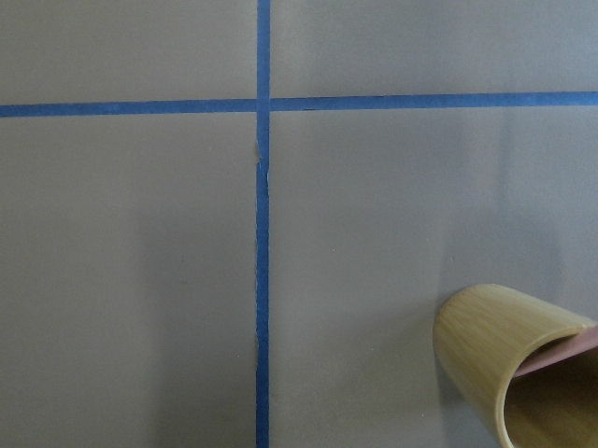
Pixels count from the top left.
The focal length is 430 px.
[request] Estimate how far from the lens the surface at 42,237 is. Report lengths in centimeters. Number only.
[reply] 34.6
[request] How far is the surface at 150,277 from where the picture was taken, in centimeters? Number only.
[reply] 34.1
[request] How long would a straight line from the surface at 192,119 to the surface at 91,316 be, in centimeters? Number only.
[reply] 17.6
